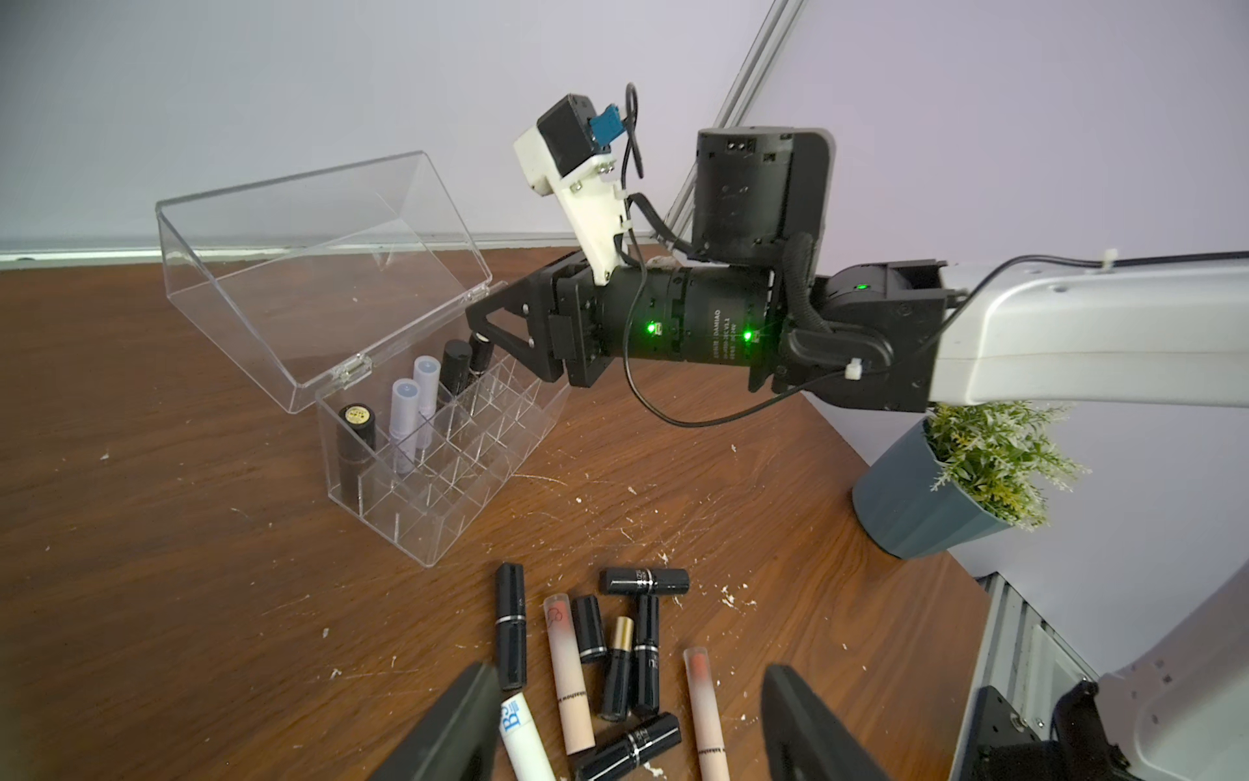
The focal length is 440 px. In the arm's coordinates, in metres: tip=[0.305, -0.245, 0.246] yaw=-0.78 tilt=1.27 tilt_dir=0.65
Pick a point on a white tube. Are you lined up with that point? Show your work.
White tube: at (522, 741)
Where the gripper would land if lowered straight down: below the image
Gap right in the image ≈ 0.025 m
Gap up in the image ≈ 0.025 m
Image right, in the arm's axes = (cos(yaw), sin(yaw)) = (cos(-0.78), sin(-0.78)) = (0.711, -0.703)
Image up, in the arm's axes = (-sin(yaw), cos(yaw)) = (0.703, 0.711)
Move = gap right * image right + gap up * image up = 0.025 * (0.711, -0.703) + 0.025 * (0.703, 0.711) = (0.035, 0.000) m
Target = tip + move = (0.305, -0.245) + (0.035, 0.000) = (0.340, -0.245) m
Distance to move = sqrt(0.035^2 + 0.000^2) = 0.035 m
Lined up (within 0.02 m)? 0.035 >= 0.02, so no
